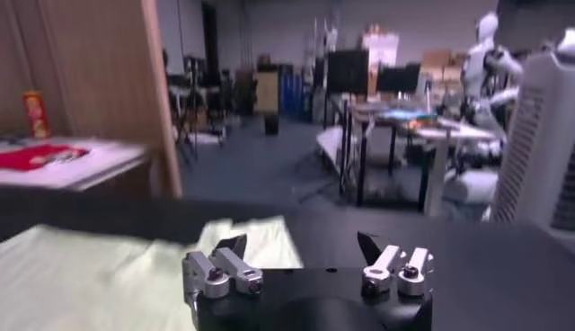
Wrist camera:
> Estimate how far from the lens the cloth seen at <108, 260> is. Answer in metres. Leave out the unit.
0.46
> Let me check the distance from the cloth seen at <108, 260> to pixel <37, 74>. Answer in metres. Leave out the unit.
1.83
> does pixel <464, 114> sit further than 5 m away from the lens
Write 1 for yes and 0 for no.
0
